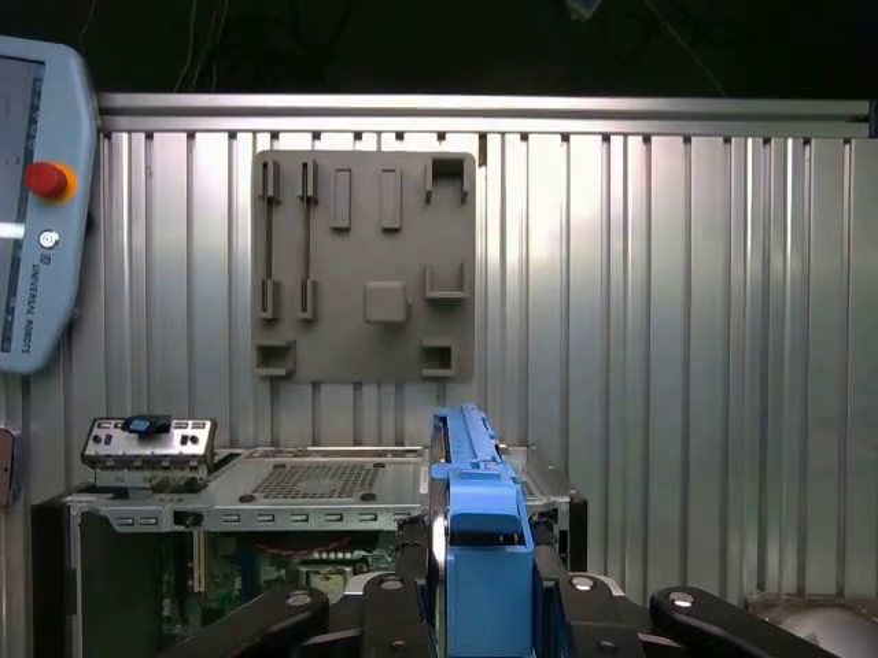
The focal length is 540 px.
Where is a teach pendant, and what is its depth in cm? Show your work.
Pixel: (36, 204)
Endpoints: (48, 43), (48, 359)
Apparent span = 359 - 43 = 316 px
Actual span ~ 28.0 cm
Distance from the camera = focal length * actual span / apparent span = 540 * 28.0 / 316 = 47.8 cm
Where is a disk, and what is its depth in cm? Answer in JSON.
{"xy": [473, 492], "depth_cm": 13.4}
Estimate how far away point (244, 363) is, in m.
0.517
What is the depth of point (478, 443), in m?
0.189
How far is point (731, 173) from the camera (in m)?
0.524
